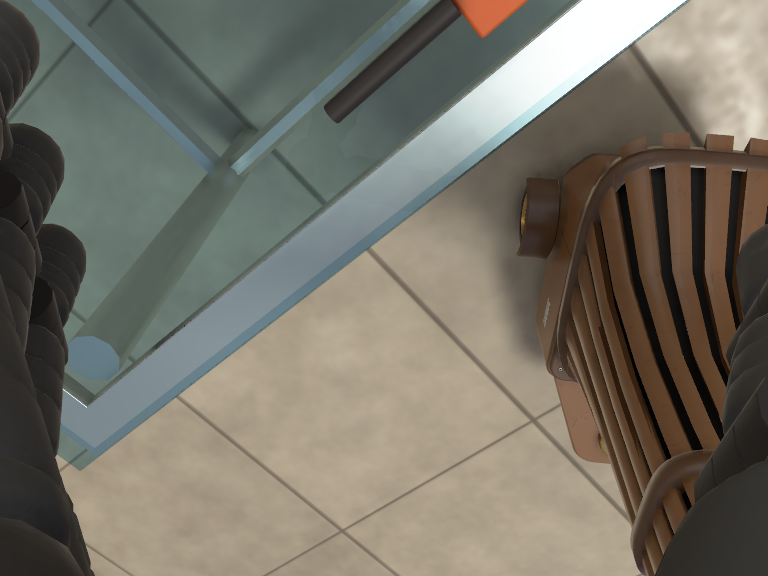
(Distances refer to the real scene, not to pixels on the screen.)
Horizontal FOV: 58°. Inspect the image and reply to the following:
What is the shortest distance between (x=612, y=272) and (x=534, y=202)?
23.7 cm

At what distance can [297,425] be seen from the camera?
1619mm

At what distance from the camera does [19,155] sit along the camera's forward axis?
121 mm

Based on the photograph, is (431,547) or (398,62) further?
(431,547)

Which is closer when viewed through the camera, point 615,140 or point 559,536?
point 615,140

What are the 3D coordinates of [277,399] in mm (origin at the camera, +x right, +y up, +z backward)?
(-246, -257, -1584)

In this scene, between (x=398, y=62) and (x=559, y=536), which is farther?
(x=559, y=536)

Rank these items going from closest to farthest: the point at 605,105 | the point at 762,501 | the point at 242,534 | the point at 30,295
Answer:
the point at 762,501
the point at 30,295
the point at 605,105
the point at 242,534

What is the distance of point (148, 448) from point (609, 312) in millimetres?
1199

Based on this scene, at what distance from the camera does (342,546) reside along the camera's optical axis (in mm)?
1818

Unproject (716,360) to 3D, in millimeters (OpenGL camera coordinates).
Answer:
(439, -96, -907)

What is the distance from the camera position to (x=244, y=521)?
1794 mm

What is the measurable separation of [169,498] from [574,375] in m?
1.14

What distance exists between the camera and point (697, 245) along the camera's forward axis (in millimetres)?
975

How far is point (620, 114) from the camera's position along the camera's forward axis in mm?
1215

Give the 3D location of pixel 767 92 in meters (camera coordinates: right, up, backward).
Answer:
(0.660, 0.336, -1.181)

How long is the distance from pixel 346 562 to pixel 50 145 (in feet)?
6.18

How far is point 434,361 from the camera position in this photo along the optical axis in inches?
59.19

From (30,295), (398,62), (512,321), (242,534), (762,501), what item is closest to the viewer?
(762,501)

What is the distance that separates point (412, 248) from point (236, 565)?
108.7cm

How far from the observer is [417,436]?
5.292 feet

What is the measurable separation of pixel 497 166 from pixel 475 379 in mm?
494

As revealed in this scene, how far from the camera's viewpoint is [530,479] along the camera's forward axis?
1.66 meters
